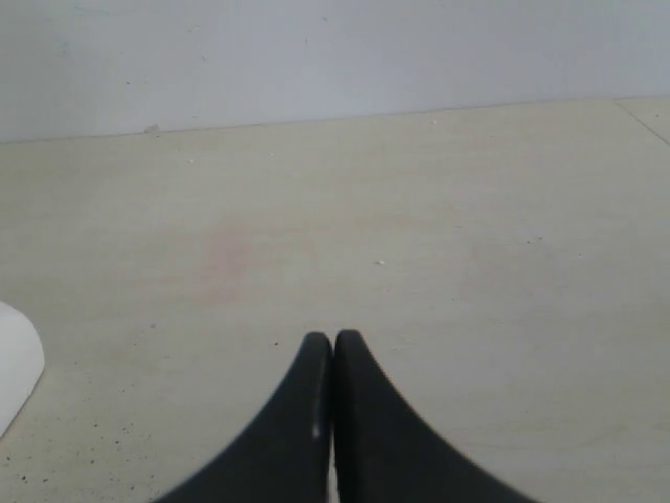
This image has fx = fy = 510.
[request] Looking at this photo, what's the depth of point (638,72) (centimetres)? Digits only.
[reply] 67
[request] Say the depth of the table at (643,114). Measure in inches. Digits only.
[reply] 26
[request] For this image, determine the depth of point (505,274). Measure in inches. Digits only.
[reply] 16
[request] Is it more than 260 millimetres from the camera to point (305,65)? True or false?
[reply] true
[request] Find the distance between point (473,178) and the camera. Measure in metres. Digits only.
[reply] 0.53
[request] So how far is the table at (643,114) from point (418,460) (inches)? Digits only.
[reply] 29
